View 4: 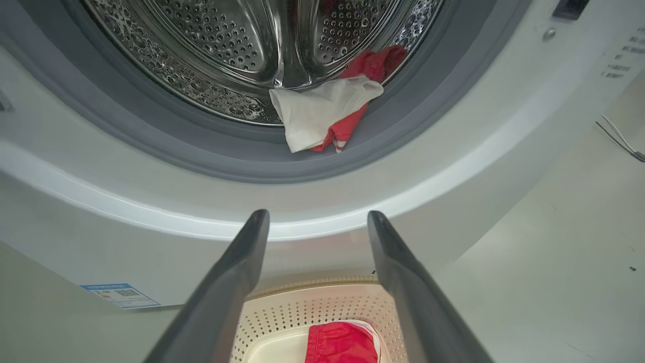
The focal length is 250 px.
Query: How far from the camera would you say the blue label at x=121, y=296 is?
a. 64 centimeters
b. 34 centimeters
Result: b
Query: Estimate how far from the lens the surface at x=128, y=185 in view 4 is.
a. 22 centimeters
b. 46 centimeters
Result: a
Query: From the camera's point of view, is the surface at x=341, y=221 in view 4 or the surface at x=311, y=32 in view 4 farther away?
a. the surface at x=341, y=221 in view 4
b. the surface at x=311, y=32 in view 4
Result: b
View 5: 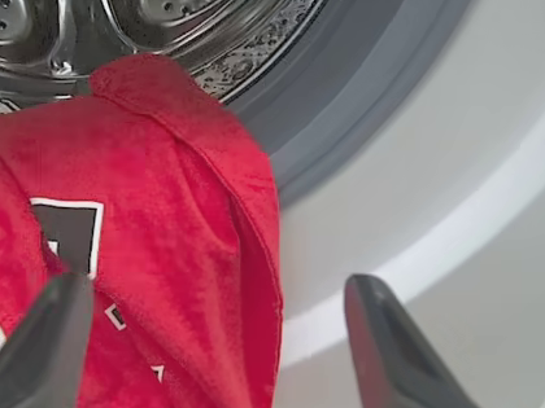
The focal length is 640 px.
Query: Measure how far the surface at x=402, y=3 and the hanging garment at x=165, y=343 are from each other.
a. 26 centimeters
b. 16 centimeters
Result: b
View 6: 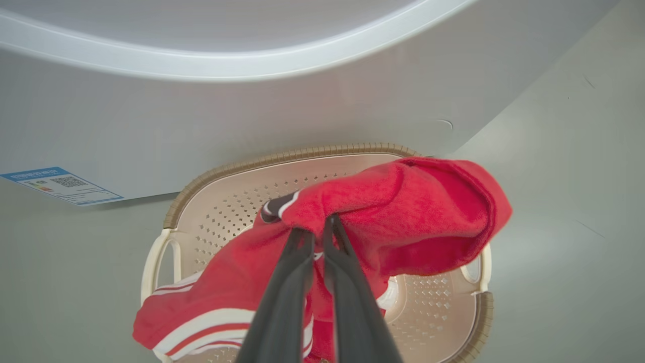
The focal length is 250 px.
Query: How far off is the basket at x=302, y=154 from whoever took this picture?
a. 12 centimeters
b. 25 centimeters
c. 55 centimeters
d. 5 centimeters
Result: b
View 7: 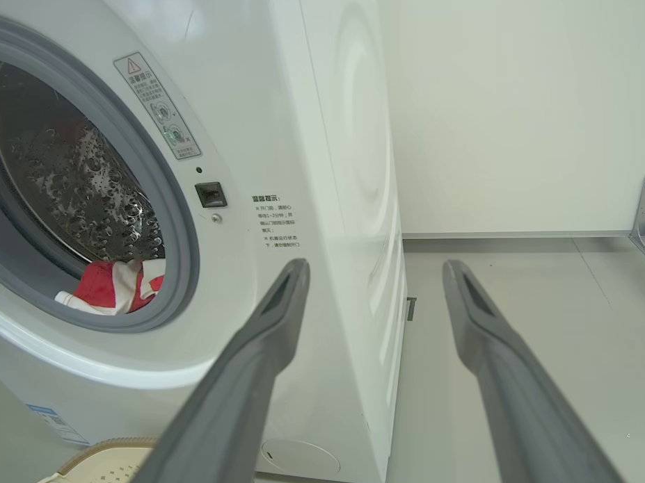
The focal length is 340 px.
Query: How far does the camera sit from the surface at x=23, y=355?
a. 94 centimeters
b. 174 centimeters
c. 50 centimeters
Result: c
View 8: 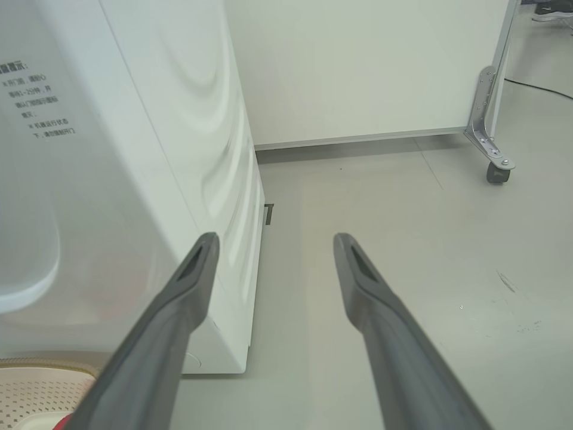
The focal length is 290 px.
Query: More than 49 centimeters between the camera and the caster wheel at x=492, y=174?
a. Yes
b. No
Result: a
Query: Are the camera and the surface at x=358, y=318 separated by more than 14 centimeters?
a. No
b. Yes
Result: a
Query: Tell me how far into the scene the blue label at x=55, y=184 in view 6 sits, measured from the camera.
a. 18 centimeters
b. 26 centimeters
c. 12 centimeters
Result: b
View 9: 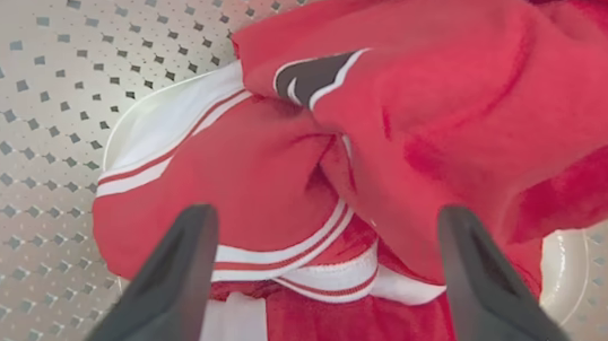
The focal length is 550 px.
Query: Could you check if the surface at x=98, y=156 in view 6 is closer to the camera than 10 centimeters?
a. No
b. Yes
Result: a
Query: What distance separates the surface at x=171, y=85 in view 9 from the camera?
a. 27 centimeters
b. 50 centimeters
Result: a
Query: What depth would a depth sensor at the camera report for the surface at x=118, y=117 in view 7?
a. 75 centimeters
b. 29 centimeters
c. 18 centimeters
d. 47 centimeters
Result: b
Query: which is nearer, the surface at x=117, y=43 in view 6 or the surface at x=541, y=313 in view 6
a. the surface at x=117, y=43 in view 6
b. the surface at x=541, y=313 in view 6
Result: a
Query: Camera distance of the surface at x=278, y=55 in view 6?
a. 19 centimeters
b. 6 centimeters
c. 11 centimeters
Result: a
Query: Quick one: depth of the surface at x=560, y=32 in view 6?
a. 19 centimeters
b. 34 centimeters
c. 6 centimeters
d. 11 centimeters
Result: a
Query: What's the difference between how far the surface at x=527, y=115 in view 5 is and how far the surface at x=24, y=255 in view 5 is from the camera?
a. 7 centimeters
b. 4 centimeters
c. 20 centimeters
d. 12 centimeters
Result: b
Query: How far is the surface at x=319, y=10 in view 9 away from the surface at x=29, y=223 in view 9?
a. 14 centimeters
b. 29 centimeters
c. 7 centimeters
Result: a
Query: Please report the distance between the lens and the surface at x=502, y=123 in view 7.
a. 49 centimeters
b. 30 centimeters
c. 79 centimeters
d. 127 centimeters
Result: c
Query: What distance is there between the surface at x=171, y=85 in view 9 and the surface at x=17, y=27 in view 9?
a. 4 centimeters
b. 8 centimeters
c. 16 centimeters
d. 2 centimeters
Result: b
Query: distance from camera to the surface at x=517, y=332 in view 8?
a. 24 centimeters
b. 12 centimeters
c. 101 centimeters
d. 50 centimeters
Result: d
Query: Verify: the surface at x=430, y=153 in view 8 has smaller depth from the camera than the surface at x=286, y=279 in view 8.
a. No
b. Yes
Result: a
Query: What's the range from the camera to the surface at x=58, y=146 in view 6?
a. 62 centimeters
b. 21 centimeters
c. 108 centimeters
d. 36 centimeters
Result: b
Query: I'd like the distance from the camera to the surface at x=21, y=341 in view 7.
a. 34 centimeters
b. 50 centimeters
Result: b
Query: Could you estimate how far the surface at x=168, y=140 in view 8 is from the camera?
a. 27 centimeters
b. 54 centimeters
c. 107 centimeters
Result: a
